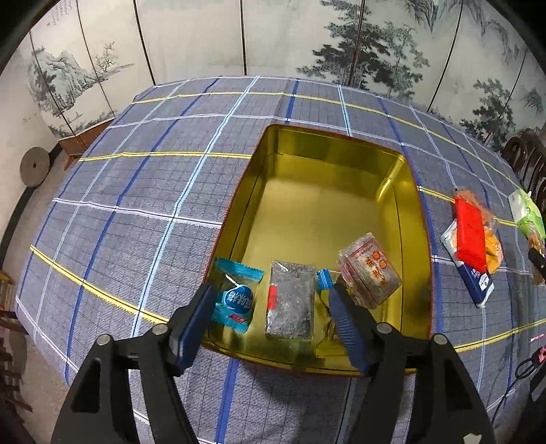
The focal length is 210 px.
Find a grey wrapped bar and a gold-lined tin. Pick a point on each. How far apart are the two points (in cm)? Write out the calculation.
Grey wrapped bar: at (290, 300), depth ≈ 15.0 cm
Gold-lined tin: at (341, 150), depth ≈ 23.2 cm
Gap across the image ≈ 16.6 cm
Depth gap = 23.2 − 15.0 = 8.2 cm
Total distance = √(gap across the image² + depth gap²) = √(16.6² + 8.2²) = 18.5 cm
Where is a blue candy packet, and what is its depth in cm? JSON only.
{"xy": [235, 300], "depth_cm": 14.8}
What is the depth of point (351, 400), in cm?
13.0
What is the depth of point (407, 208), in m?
0.20
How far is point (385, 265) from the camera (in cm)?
14.3
